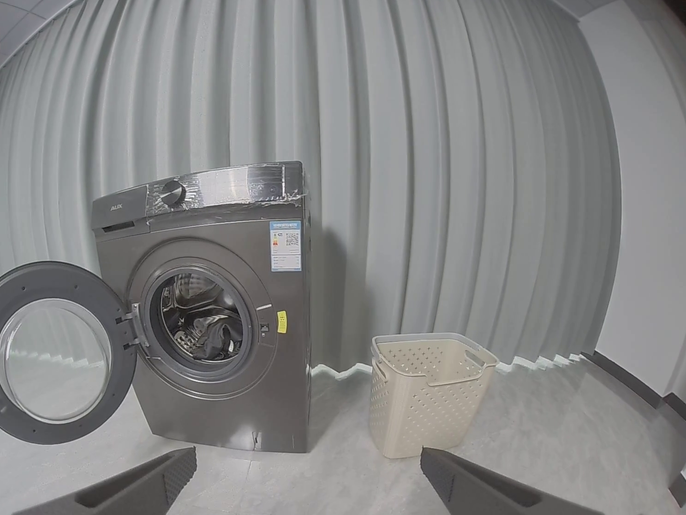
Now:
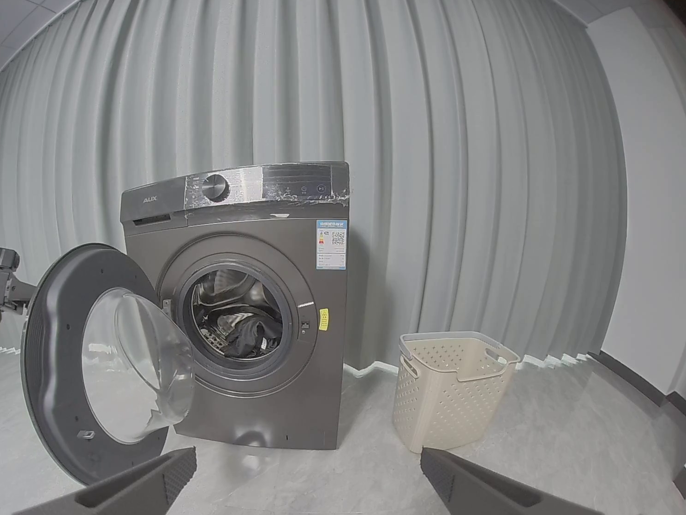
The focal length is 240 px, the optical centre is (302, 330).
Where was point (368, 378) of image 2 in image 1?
[349, 381]
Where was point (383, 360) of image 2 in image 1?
[365, 362]
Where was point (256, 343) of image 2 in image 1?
[223, 346]
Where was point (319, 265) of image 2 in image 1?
[274, 267]
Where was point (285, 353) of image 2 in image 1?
[247, 355]
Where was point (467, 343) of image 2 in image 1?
[445, 345]
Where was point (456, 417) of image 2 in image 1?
[430, 422]
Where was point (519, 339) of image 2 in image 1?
[508, 340]
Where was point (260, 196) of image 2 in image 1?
[215, 200]
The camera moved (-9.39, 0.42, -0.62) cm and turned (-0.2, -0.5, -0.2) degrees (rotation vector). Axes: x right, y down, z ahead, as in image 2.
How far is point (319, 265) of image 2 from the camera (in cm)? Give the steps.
In image 1: (274, 267)
Lens distortion: small
Without the rotation = (274, 267) rotated by (0.2, 0.5, 0.2) degrees = (276, 266)
Parallax in x = 276 − 319 = -43 px
Pixels from centre = 276 − 302 = -26 px
Depth = (focal length × move right − pixels from centre × move ahead) ÷ parallax = (240 × (-9.39) − (-26) × (-0.62)) ÷ (-43) = (-2253.6 − 16.12) ÷ (-43) = -2269.72 ÷ (-43) = 52.8 cm
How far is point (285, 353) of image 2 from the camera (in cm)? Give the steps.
In image 1: (247, 355)
Lens distortion: small
Without the rotation = (247, 355) rotated by (0.2, 0.5, 0.2) degrees = (249, 354)
Parallax in x = 249 − 285 = -36 px
Pixels from centre = 249 − 302 = -53 px
Depth = (focal length × move right − pixels from centre × move ahead) ÷ parallax = (240 × (-9.39) − (-53) × (-0.62)) ÷ (-36) = (-2253.6 − 32.86) ÷ (-36) = -2286.46 ÷ (-36) = 63.5 cm
